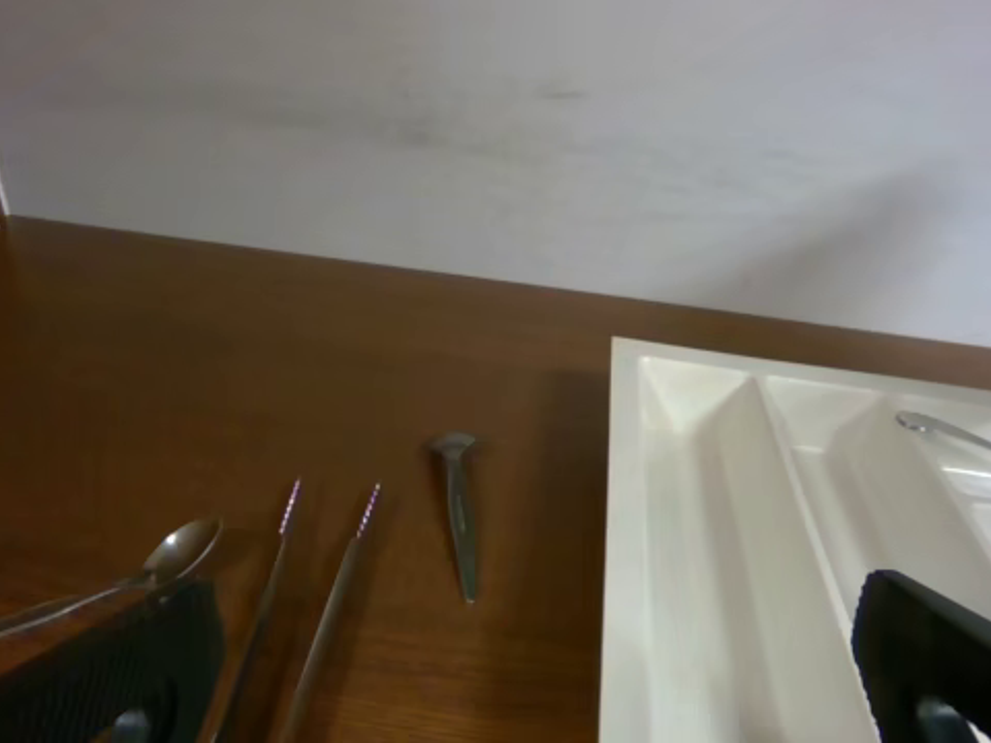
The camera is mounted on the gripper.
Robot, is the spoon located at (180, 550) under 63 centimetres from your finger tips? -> Yep
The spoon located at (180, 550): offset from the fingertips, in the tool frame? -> Left: 16.6 centimetres, down: 13.5 centimetres, forward: 16.7 centimetres
